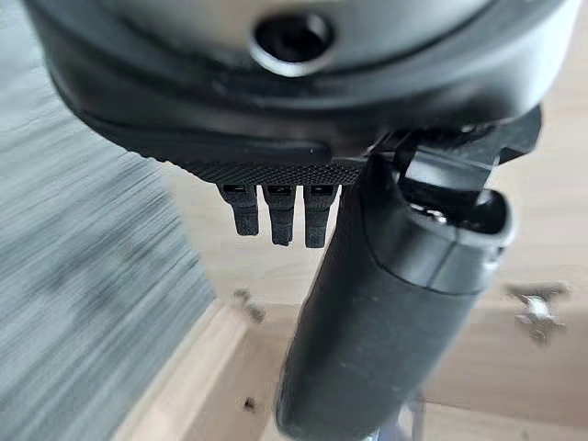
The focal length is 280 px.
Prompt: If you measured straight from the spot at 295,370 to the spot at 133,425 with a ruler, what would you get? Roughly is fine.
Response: 0.47 m

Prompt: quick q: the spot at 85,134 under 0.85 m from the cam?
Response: Yes

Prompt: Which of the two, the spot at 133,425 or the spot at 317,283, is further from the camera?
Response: The spot at 133,425

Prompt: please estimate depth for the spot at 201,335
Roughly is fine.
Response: 0.48 m

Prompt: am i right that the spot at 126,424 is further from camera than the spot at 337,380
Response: Yes

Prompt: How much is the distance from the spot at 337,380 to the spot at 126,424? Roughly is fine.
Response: 0.49 m

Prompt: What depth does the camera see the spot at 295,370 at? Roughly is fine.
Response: 0.09 m

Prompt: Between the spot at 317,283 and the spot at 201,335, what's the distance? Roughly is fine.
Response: 0.47 m

